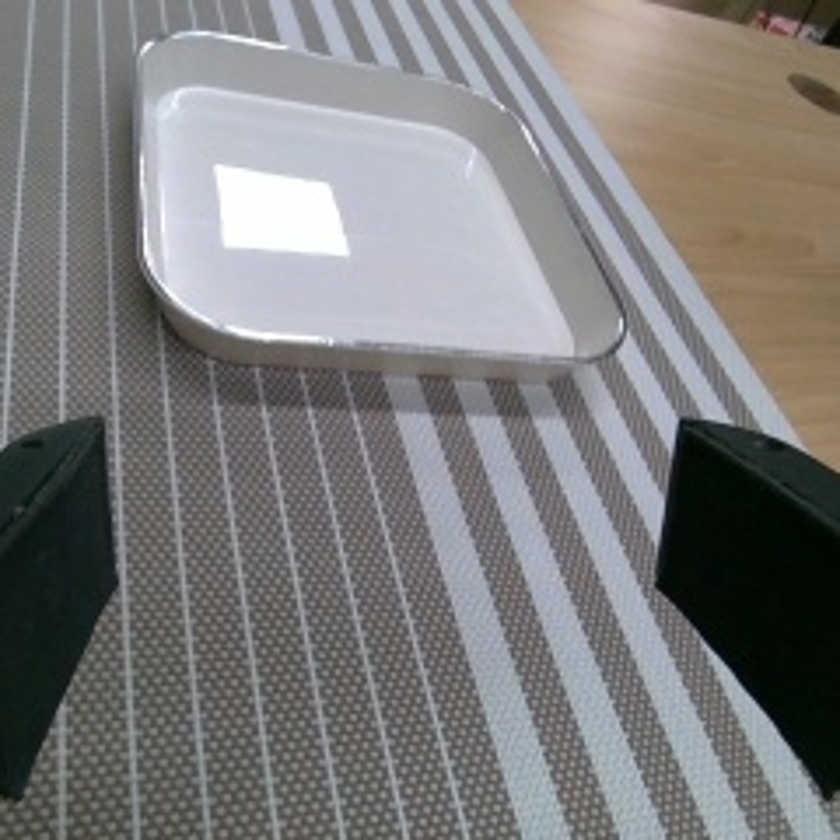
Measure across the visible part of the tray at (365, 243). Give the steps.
Real span ~ 14.9 cm
Edges: (143, 192), (572, 222)
Apparent span = sqrt((572 - 143)**2 + (222 - 192)**2) = 430 px
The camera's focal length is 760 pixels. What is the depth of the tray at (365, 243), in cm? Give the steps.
Distance = focal length * real span / apparent span = 760 * 14.9 / 430 = 26.3 cm
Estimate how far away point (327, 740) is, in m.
0.15
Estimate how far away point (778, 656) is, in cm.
7.3
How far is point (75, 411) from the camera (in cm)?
18.4
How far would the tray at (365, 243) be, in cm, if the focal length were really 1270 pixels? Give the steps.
Distance = focal length * real span / apparent span = 1270 * 14.9 / 430 = 44.0 cm
